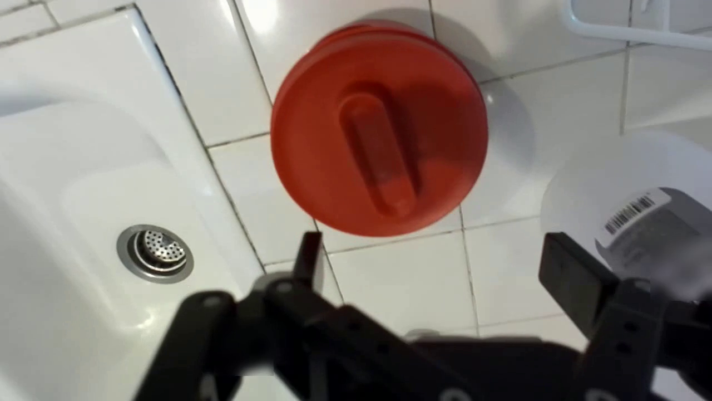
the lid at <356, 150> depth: 20.4cm
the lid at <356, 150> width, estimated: 11.6cm
